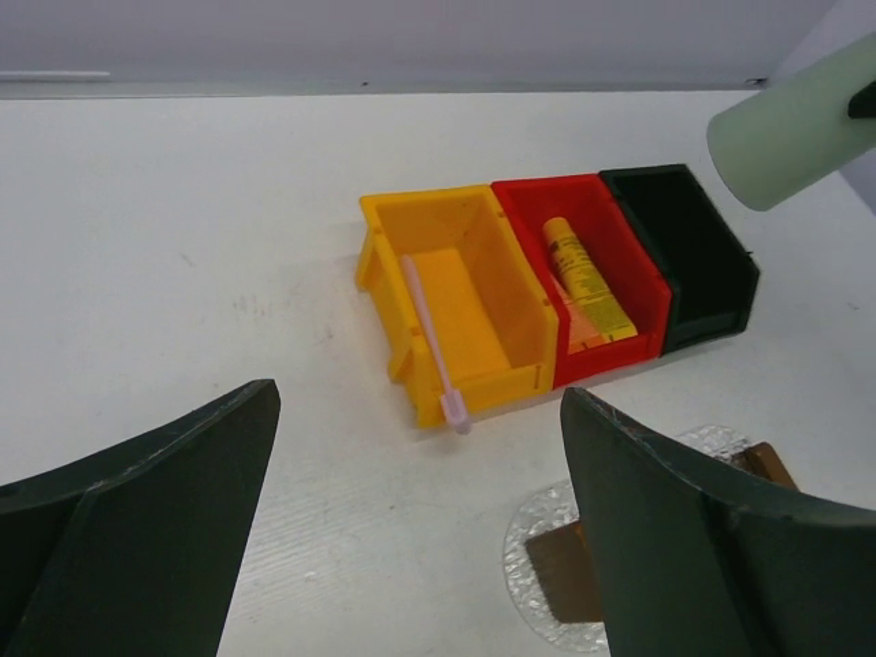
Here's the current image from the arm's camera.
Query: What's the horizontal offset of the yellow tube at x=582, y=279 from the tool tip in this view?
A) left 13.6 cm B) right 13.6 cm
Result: B
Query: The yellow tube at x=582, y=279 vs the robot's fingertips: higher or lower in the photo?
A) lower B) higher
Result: B
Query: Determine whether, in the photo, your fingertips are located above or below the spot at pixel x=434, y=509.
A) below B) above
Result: B
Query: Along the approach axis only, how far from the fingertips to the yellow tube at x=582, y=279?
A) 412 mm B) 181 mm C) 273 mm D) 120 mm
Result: C
